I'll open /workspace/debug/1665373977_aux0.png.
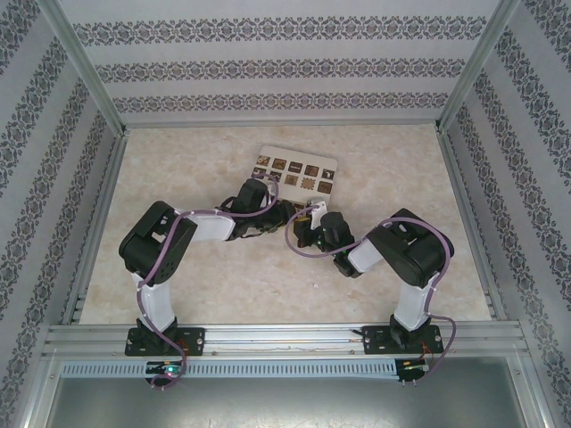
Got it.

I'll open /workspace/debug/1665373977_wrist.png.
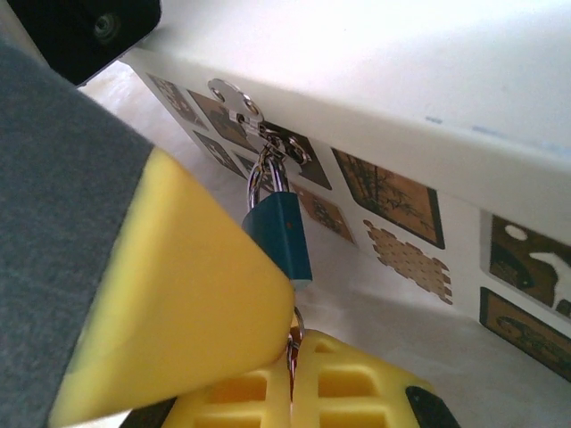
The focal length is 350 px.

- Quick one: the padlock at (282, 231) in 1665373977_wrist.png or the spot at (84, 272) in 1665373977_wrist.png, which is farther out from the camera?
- The padlock at (282, 231) in 1665373977_wrist.png
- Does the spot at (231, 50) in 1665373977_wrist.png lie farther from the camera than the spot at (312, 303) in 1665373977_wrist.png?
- No
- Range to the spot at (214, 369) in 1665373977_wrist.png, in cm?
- Roughly 5.2 cm
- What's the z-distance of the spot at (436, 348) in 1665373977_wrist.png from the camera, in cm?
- Roughly 10.6 cm
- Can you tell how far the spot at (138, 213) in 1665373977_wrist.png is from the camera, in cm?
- Roughly 4.4 cm
